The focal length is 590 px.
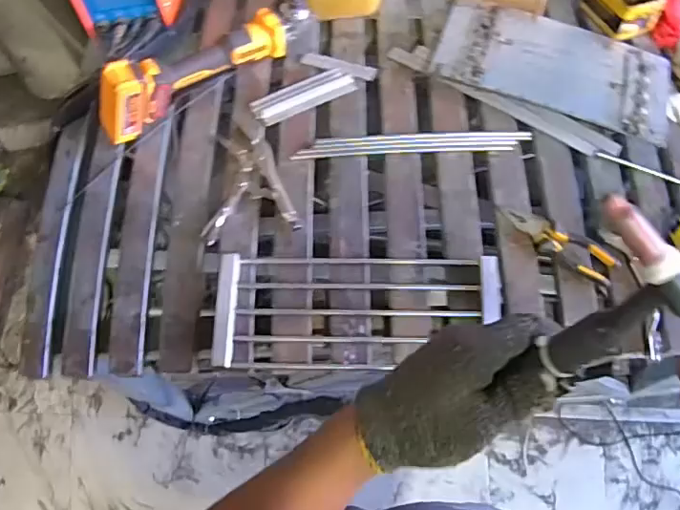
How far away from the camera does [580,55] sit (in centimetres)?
88.1

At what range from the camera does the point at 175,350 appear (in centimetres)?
74.8

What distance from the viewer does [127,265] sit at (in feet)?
2.628

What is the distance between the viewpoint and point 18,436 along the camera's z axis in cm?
158.3

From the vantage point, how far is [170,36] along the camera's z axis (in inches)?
36.79

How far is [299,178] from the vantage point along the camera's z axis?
842 millimetres

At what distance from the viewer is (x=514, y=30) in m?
0.898

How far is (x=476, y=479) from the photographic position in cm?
145.7

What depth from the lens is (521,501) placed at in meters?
1.443
